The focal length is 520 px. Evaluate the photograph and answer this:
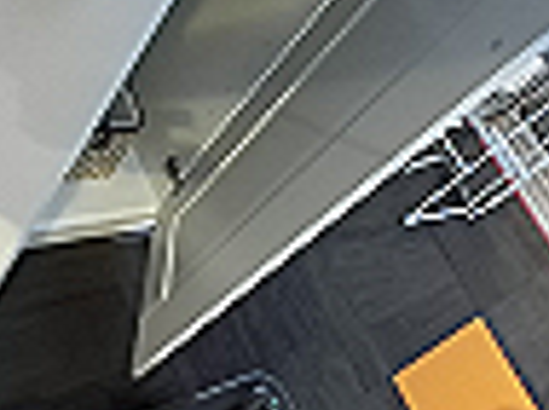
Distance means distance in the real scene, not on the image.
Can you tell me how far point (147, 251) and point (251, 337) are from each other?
32.6 cm

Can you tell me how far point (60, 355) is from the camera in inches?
40.34

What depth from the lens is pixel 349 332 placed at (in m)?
1.483

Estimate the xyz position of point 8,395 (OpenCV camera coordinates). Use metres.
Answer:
(-0.451, 0.326, 0.939)

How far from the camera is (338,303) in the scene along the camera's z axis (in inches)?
60.04

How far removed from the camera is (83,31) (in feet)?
0.785

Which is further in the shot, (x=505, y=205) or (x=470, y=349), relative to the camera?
(x=505, y=205)

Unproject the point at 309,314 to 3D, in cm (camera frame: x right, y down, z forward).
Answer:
(9.8, 30.3, 143.7)

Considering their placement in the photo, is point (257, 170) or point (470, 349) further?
point (470, 349)

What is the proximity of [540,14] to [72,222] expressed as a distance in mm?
940

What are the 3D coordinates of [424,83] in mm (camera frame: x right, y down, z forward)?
(168, -136, 567)

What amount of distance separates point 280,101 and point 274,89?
47mm

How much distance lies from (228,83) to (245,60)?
0.215ft

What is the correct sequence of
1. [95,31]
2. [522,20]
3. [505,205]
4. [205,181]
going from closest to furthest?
[95,31], [522,20], [205,181], [505,205]

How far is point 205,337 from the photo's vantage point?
122.1 cm

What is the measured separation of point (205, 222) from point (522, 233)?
83.76 inches

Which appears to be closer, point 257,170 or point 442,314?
point 257,170

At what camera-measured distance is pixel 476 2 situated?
1.767 ft

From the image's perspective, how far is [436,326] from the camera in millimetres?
1722

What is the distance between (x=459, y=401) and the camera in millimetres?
1563

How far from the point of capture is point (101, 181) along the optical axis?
1.190 m

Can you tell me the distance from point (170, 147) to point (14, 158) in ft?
2.934

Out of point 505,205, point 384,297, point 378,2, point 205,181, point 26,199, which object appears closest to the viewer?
point 26,199
